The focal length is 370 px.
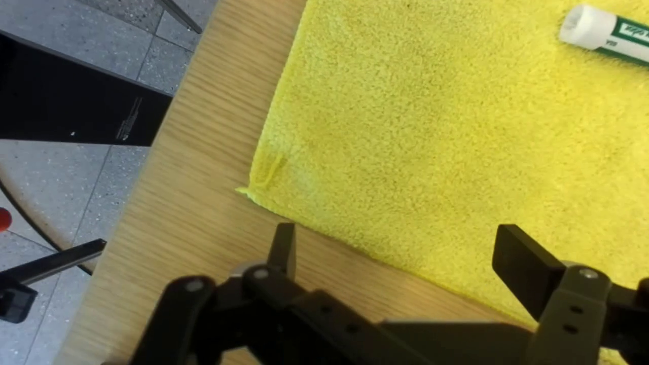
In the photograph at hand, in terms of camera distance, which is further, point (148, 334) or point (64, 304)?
point (64, 304)

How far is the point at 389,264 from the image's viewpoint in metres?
0.217

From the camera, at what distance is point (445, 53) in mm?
201

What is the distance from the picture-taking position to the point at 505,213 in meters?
0.211

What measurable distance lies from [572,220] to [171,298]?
0.697ft

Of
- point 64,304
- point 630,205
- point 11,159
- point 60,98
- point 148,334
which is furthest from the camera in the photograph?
point 64,304

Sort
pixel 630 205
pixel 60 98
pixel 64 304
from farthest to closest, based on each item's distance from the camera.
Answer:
pixel 64 304 > pixel 60 98 > pixel 630 205

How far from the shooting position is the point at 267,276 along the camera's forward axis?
0.114 metres

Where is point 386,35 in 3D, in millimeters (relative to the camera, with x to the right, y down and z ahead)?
(32, -80, 200)

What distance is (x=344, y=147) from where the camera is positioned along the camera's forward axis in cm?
20.7

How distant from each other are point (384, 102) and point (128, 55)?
952 millimetres

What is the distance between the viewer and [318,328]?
0.278ft

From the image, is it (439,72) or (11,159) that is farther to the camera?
(11,159)

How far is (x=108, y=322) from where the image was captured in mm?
227

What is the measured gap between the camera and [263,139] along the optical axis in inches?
8.16

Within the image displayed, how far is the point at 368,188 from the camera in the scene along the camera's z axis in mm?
210

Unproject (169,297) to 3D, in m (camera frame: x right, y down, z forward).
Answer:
(-0.043, 0.031, 0.102)

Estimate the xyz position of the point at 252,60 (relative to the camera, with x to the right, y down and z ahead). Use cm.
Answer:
(-4.1, -6.9, 20.7)

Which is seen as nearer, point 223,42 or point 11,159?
point 223,42

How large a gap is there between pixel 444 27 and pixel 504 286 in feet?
0.492

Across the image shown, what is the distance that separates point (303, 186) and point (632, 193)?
184mm

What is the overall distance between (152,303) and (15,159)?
102.9 cm

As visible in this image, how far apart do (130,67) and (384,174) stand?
95.2cm
